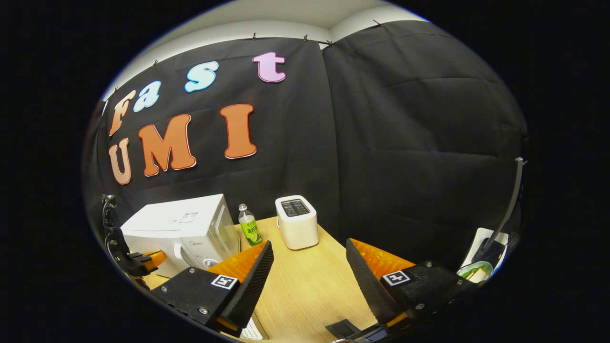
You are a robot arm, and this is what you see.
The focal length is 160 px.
Which is closer to where the photo was taken from, pixel (385,215) or the toaster at pixel (297,221)?
Answer: toaster at pixel (297,221)
which is nearer, pixel (330,136) or the wooden table at pixel (305,286)
Answer: wooden table at pixel (305,286)
Estimate how far the wooden table at pixel (305,286) lies from the toaster at pixel (297,221) in the physical scene. Use centimeters. Just the number.
Answer: 24.8
So is pixel (385,116) further from the camera than 46 cm, would you say?
Answer: yes
Tell me if pixel (292,109) is beyond 200 cm from the camera.
Answer: no
Depth estimate for pixel (233,129), please. Use centimeters. Just the number.
Answer: 68.7
Pixel (251,173) — depth in centimeters? Just the number.
Answer: 78.3
